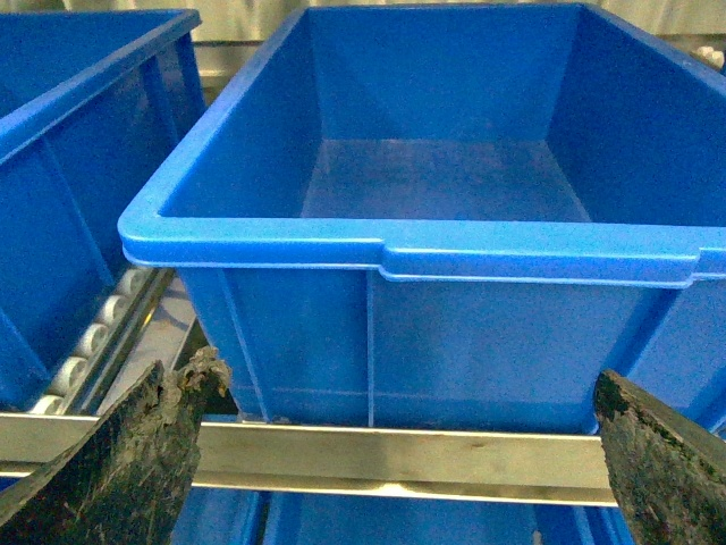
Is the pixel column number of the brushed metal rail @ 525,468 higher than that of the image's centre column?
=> Yes.
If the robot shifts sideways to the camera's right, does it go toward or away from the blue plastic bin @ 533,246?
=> Toward.
